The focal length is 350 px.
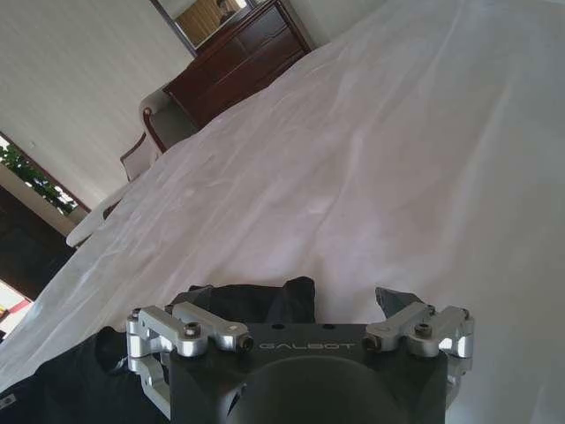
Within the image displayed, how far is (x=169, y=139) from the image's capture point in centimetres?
289.9

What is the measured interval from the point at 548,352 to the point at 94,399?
383 millimetres

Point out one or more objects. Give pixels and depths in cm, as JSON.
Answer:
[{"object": "shirt", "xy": [256, 300], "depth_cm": 31.5}]

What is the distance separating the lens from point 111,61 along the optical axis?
320.8 cm

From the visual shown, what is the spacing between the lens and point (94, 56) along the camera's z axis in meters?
3.191

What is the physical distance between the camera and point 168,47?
3.086m

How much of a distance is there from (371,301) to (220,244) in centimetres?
24.5

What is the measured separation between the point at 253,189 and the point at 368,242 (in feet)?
0.847

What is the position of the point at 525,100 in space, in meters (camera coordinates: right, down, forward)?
(0.206, -0.095, 0.284)

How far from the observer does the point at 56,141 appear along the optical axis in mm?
3743

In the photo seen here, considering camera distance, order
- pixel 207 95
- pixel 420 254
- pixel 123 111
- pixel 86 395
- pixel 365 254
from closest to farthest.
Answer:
1. pixel 420 254
2. pixel 365 254
3. pixel 86 395
4. pixel 207 95
5. pixel 123 111

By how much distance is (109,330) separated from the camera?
0.427 metres

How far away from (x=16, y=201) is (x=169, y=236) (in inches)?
194.15

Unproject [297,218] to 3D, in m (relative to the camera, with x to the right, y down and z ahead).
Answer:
(0.021, 0.004, 0.376)

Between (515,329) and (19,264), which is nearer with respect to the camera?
(515,329)

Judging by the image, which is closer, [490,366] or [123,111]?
[490,366]

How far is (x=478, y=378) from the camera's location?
0.162 meters

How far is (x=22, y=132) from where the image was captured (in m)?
3.722
